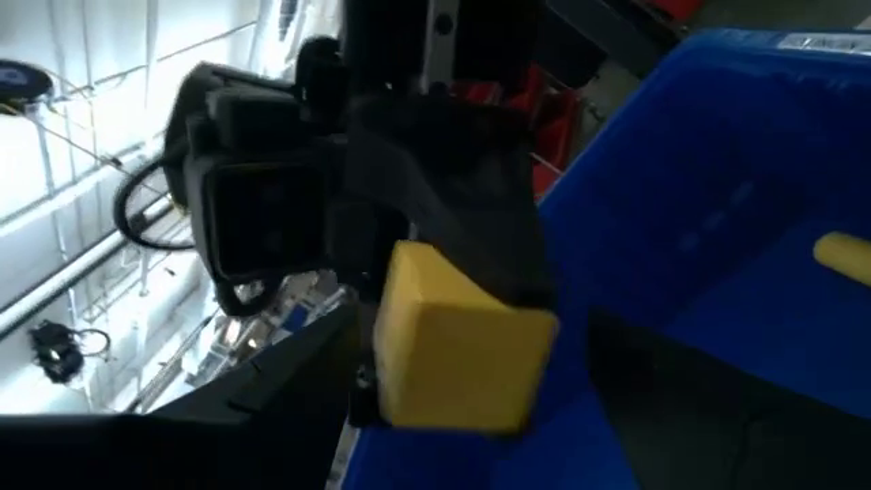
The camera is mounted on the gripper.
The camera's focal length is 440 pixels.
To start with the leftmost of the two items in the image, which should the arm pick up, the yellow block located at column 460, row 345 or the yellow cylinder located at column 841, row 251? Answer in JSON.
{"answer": "the yellow block"}
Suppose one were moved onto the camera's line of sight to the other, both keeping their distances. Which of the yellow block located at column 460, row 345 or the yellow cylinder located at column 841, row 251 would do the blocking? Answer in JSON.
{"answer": "the yellow block"}
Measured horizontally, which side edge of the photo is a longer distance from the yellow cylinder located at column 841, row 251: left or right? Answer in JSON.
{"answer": "left"}
